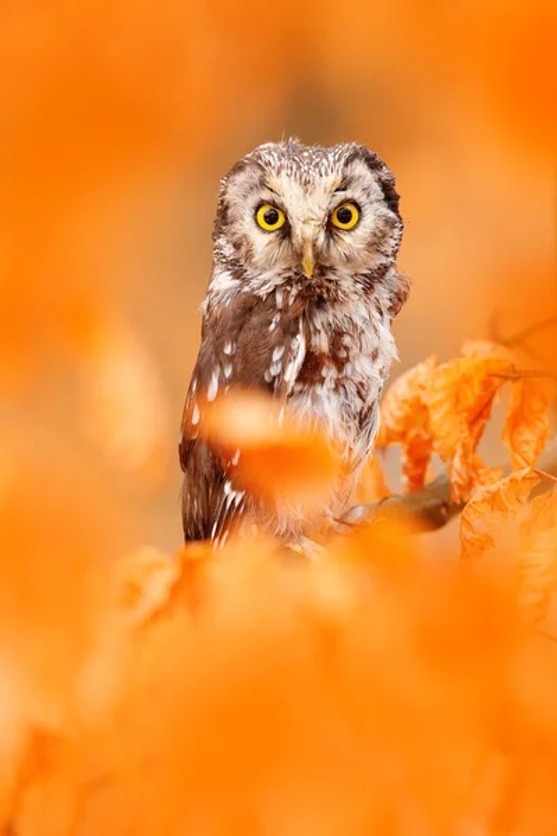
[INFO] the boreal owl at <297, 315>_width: 96 mm
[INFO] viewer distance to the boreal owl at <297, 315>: 749 mm
